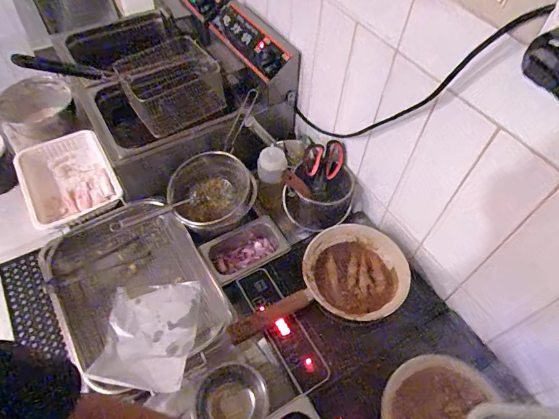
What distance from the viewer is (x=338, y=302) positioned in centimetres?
72.7

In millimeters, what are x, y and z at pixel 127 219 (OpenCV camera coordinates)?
(-347, 24, 866)

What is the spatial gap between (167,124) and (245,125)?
302 millimetres

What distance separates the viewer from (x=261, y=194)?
89.2 centimetres

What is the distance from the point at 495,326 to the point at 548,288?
0.16 metres

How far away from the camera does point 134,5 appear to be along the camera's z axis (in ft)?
5.15

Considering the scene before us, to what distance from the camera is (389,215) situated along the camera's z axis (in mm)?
809

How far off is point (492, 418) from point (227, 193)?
64.5cm

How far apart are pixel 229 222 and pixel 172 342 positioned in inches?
10.61

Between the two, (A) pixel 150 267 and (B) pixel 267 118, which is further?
(B) pixel 267 118

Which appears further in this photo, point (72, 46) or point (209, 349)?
point (72, 46)

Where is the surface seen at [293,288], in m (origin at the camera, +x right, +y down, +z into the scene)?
(0.027, 0.154, 0.740)

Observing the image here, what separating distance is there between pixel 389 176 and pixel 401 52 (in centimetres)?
25.5

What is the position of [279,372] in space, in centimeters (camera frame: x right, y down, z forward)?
(0.1, 29.2, 67.8)

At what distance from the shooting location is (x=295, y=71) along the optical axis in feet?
2.88

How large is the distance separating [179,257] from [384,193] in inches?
18.66

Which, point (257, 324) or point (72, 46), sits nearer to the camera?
point (257, 324)

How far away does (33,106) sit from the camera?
3.493 feet

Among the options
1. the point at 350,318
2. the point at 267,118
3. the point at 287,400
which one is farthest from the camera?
the point at 267,118

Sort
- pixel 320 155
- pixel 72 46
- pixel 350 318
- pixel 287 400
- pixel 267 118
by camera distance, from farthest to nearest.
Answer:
pixel 72 46
pixel 267 118
pixel 320 155
pixel 350 318
pixel 287 400

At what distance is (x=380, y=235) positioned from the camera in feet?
2.70

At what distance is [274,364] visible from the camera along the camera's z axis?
68.6 centimetres

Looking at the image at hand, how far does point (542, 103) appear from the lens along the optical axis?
43.2 centimetres
